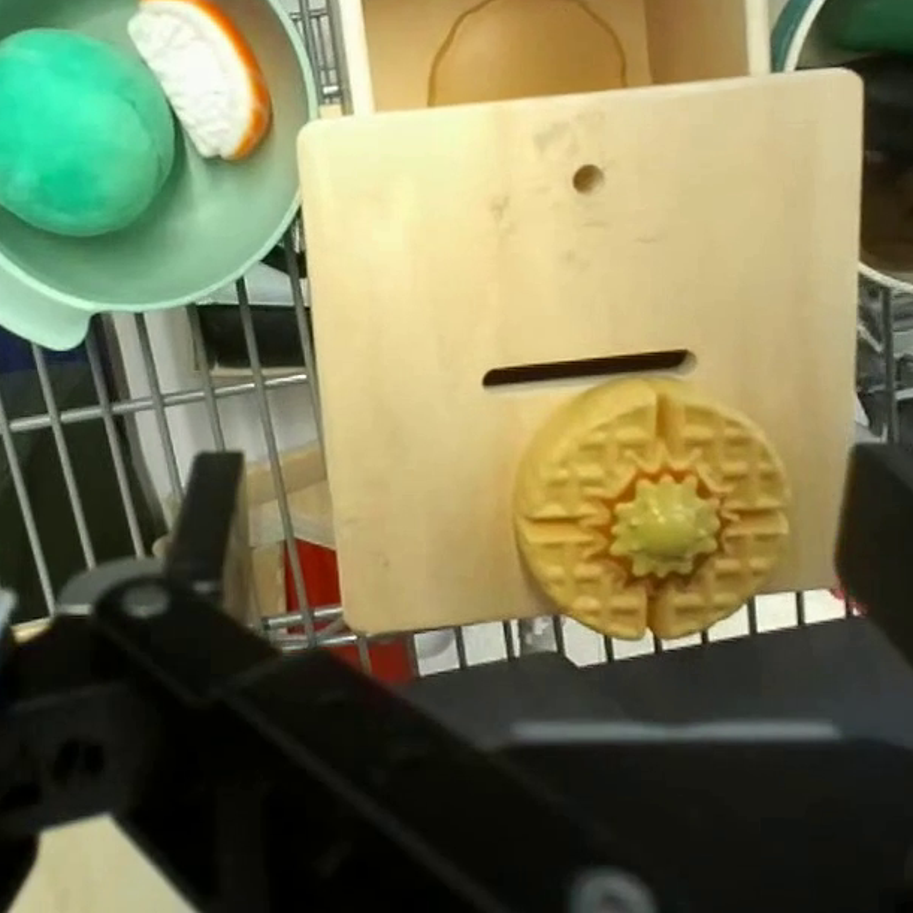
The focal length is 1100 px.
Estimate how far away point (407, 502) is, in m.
0.312
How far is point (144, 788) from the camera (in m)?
0.116
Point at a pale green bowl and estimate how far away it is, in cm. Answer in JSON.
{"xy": [229, 218], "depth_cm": 37.0}
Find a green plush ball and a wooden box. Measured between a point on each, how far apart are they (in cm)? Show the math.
Green plush ball: pixel (67, 130), depth ~ 32.1 cm
Wooden box: pixel (429, 271), depth ~ 29.3 cm
Offset in the image plane ~ 11.3 cm
Depth offset = 32.1 - 29.3 = 2.8 cm
Distance = sqrt(offset in the image plane**2 + depth offset**2) = sqrt(11.3**2 + 2.8**2) = 11.6 cm
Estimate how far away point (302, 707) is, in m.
0.090
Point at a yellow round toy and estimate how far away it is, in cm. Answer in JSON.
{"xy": [661, 510], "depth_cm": 28.9}
